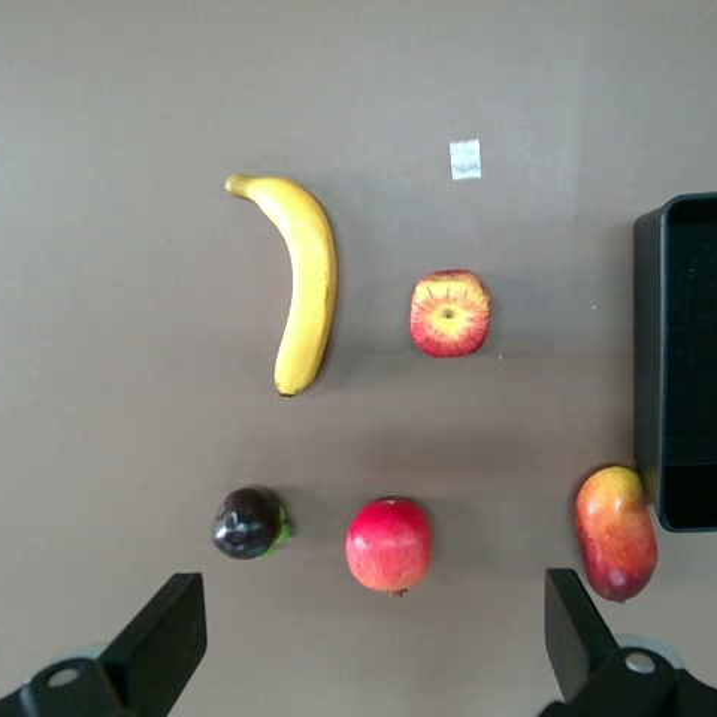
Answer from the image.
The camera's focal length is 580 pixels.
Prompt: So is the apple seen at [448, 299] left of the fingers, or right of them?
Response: right

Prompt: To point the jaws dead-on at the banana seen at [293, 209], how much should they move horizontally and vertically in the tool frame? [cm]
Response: 8.8 to the left, 16.0 up

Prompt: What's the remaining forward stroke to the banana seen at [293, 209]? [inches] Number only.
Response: 12.4

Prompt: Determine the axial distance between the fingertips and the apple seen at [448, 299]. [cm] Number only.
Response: 28.6

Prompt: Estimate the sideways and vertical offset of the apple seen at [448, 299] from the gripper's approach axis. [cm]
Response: 3.5 to the right, 8.7 up

